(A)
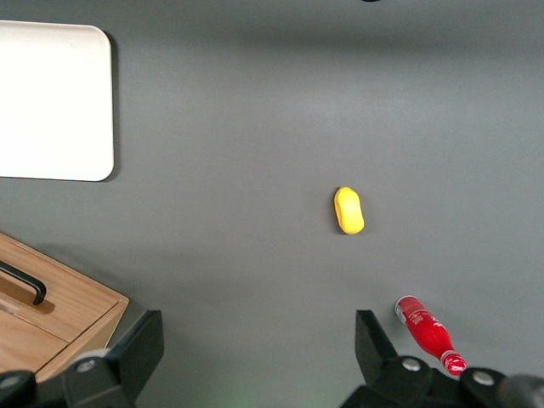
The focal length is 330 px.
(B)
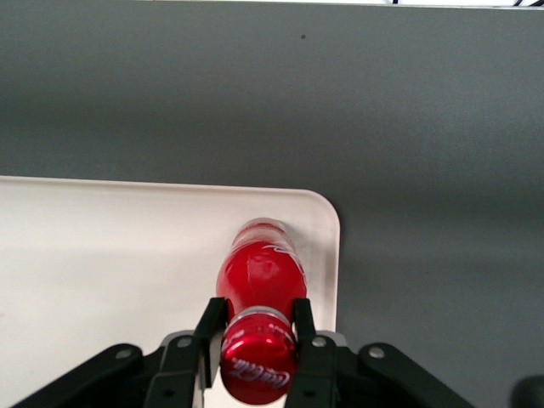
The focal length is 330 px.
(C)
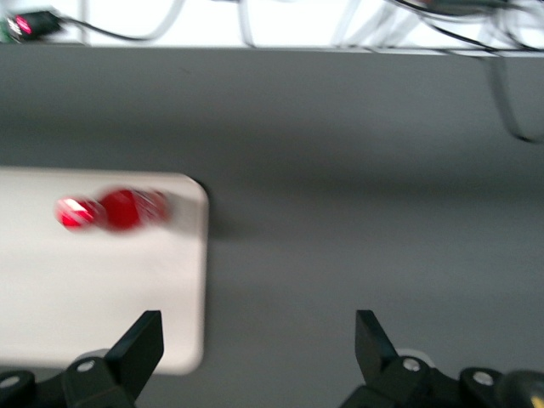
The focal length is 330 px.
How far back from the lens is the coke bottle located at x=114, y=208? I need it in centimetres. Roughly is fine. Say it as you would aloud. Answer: thirty-two centimetres
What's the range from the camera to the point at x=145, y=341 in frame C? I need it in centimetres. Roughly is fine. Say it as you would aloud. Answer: twelve centimetres
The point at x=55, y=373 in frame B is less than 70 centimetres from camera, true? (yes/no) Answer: yes
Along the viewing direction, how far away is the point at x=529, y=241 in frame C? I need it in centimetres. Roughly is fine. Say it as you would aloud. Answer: forty-five centimetres
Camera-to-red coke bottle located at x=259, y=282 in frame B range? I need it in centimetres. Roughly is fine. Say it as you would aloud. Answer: fifteen centimetres
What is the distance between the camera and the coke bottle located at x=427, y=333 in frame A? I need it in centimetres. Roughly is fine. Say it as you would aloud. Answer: fifty-two centimetres
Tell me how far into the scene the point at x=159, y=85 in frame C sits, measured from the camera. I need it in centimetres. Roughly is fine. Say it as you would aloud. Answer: forty-five centimetres
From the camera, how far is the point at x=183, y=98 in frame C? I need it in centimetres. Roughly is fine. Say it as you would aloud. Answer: forty-five centimetres
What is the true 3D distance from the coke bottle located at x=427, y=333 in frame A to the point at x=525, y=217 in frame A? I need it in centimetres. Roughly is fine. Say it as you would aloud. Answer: thirty-one centimetres
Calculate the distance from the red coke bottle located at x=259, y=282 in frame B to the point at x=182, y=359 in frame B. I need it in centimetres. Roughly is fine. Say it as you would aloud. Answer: six centimetres
